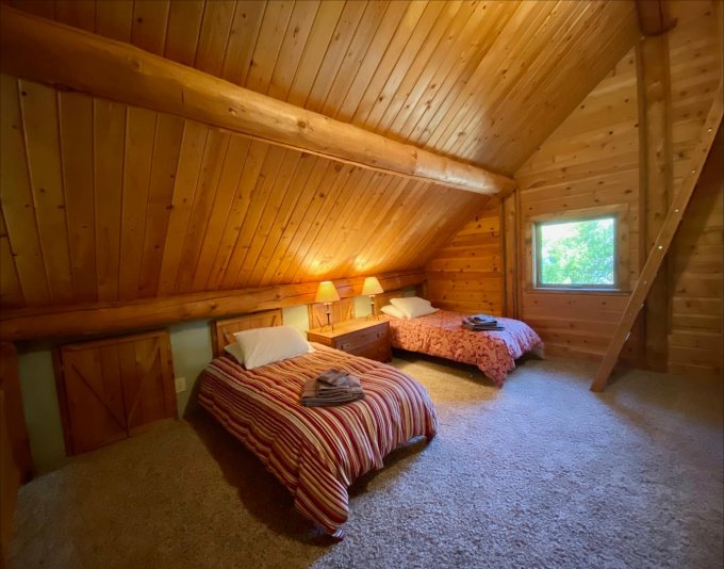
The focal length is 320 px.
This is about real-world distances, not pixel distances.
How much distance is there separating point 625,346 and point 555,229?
4.89ft

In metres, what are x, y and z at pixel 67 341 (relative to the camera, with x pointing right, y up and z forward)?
(-2.07, -0.40, 2.22)

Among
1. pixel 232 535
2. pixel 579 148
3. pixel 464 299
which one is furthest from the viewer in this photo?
pixel 464 299

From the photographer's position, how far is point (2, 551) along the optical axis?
4.44ft

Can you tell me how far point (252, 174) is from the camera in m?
2.08

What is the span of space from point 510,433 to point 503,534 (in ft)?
3.03

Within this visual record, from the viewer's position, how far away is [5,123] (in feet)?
4.32

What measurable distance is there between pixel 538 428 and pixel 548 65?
9.65ft

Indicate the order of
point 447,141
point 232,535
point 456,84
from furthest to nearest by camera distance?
point 447,141 → point 456,84 → point 232,535

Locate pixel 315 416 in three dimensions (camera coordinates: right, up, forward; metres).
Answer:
(-0.26, -0.73, 1.75)

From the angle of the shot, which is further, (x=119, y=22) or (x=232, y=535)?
(x=232, y=535)

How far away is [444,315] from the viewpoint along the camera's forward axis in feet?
13.9

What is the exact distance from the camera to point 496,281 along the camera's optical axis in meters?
4.37

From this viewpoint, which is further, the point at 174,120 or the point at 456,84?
the point at 456,84

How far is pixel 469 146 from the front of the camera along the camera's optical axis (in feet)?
10.4

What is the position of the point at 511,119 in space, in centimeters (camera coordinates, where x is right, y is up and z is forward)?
(147, 162, 311)

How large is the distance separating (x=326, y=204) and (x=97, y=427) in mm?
2409

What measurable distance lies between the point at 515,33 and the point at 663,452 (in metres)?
2.94

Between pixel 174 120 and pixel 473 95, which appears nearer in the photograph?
pixel 174 120

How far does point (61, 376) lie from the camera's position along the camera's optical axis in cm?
216

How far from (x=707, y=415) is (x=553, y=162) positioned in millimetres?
2789

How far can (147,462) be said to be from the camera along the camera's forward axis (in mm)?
2131

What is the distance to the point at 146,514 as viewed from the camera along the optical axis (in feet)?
5.54
